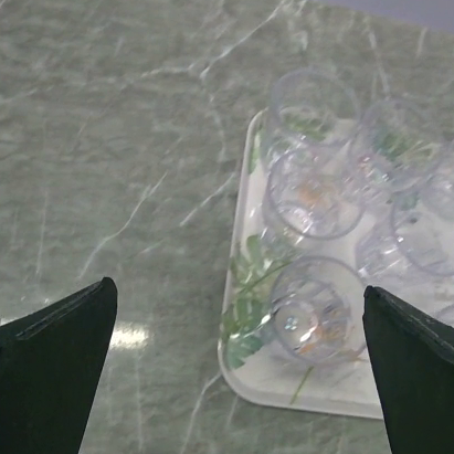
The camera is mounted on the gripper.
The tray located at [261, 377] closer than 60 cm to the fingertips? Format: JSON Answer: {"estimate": true}
